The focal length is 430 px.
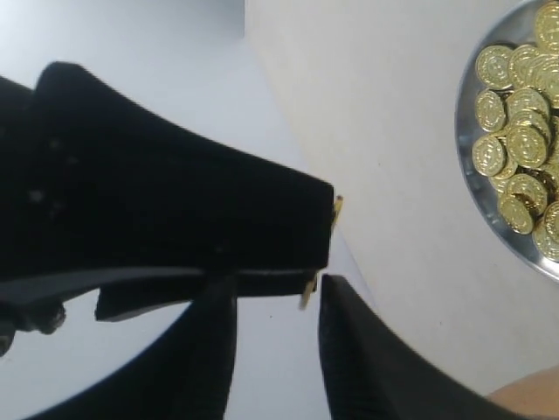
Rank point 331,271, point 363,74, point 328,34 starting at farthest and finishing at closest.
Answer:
point 331,271 → point 328,34 → point 363,74

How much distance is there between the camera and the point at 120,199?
4.06 inches

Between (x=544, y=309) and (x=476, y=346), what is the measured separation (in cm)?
12.3

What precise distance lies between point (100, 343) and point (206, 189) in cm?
60.4

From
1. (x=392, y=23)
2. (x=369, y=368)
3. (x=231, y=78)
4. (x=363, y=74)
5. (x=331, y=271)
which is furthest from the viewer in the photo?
(x=231, y=78)

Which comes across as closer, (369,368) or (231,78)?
(369,368)

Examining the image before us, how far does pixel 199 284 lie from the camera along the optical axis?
0.12m

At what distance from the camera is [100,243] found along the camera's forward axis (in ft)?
0.33

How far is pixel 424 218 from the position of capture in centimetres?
49.8

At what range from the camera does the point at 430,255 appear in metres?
0.51

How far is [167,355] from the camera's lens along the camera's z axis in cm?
7.6

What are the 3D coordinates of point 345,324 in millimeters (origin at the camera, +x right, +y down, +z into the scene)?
(14, 27, 89)

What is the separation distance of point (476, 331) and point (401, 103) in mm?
257

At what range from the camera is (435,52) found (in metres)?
0.41

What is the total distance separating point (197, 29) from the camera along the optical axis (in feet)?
3.30

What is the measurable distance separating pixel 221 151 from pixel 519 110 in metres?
0.29

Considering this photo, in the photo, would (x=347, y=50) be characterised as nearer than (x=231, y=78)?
Yes

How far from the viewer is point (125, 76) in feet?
2.95

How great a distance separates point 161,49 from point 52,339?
62.5 centimetres

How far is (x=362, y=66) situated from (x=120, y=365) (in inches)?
20.61

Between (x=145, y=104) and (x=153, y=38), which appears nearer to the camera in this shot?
(x=145, y=104)

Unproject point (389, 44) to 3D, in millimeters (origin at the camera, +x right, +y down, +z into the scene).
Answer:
(125, -162, 480)

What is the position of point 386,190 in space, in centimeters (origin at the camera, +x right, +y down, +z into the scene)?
(14.4, -0.1, 56.8)
